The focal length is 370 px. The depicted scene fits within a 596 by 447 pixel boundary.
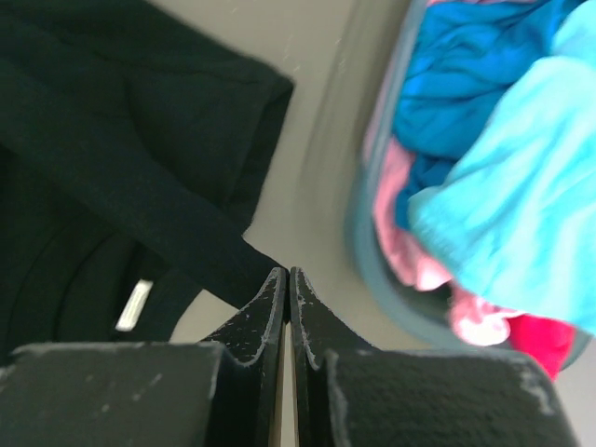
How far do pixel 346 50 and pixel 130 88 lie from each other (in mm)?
178

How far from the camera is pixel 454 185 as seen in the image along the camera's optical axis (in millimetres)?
231

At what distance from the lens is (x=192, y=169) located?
0.825 feet

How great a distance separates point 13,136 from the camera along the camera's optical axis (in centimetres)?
17.3

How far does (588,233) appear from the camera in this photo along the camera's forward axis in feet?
0.68

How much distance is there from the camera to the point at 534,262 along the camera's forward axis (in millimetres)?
213

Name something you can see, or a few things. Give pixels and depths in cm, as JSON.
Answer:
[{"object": "basket", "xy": [363, 237], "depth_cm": 21.8}]

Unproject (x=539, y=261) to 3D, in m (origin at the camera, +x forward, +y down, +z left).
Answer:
(0.213, 0.020, -0.142)

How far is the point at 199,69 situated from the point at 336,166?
4.97 inches

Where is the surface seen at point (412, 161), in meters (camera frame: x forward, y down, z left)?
(0.305, -0.055, -0.096)

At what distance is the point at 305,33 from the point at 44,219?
23.4cm

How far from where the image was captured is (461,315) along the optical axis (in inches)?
9.66

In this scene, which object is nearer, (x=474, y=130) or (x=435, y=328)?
(x=435, y=328)

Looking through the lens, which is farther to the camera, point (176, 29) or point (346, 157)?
point (346, 157)

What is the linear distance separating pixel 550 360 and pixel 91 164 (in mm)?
321

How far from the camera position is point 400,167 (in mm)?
306

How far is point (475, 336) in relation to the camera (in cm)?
24.2
